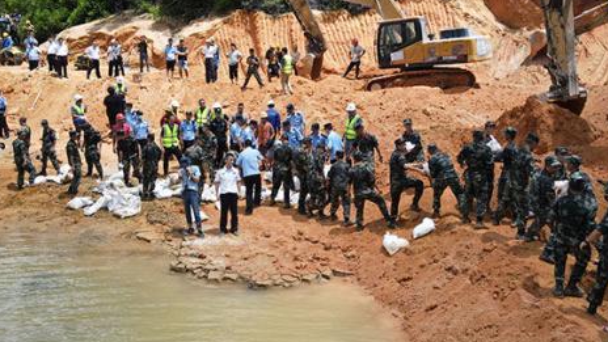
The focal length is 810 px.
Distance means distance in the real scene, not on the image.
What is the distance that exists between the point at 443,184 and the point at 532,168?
1736 mm

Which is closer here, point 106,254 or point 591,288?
point 591,288

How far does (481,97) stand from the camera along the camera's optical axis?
22.6 metres

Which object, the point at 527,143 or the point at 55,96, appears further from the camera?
the point at 55,96

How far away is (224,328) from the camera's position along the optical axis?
11306 millimetres

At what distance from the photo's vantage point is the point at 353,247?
14310 mm

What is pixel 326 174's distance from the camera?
16.1 meters

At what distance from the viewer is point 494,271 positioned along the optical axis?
11303mm

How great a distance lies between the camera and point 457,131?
18.5 meters

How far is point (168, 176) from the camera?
60.6 ft

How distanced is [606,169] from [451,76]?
9320 mm

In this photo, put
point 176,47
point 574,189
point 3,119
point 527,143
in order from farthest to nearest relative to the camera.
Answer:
1. point 176,47
2. point 3,119
3. point 527,143
4. point 574,189

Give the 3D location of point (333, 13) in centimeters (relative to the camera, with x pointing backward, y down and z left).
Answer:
(-2952, -576, -108)

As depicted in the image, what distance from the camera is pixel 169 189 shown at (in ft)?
57.8

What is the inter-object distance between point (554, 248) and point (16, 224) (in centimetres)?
1131

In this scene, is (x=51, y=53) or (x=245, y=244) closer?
(x=245, y=244)

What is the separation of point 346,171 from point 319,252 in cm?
159

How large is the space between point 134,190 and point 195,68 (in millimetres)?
10310

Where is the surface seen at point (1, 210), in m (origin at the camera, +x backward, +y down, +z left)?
(-17.81, 0.86, 6.64)

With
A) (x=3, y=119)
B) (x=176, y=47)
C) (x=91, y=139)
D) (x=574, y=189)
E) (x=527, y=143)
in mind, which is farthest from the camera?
(x=176, y=47)

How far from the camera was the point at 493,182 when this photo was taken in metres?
13.6

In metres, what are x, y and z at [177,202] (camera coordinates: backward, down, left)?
(-17.10, 0.66, 2.67)

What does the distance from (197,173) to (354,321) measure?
463 centimetres
